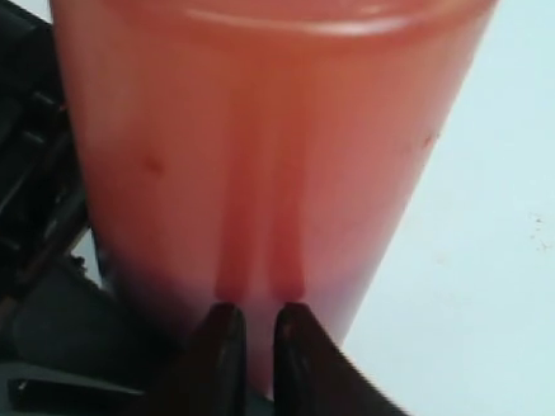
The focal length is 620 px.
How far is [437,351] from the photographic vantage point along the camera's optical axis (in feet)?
0.769

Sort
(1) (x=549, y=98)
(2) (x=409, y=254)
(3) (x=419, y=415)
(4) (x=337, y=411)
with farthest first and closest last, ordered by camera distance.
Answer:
1. (1) (x=549, y=98)
2. (2) (x=409, y=254)
3. (3) (x=419, y=415)
4. (4) (x=337, y=411)

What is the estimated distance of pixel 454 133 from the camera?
307mm

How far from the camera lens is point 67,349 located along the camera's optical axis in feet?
0.431

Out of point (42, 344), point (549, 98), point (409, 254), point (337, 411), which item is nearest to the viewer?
point (337, 411)

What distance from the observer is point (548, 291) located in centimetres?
25.5

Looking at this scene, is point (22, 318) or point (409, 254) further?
point (409, 254)

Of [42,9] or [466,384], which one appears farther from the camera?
[42,9]

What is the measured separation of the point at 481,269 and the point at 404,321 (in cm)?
4.3

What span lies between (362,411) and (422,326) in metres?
0.169

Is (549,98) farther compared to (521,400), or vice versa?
(549,98)

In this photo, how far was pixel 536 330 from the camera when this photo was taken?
243 mm

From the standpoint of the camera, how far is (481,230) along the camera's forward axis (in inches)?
10.69

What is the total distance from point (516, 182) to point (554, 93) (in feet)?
0.237

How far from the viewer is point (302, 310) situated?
0.113 metres

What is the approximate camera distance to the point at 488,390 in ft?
0.744

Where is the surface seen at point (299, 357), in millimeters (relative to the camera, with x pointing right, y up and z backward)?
(3, -22, -94)

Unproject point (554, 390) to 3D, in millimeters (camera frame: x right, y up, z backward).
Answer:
(98, -65, -229)

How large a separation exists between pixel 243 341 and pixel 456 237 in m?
0.183

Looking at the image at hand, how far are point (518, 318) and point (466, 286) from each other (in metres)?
0.022

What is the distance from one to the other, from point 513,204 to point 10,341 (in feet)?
0.730

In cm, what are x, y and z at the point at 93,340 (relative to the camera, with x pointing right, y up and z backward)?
(-4.0, -2.9, -13.3)

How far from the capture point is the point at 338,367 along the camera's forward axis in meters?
0.091
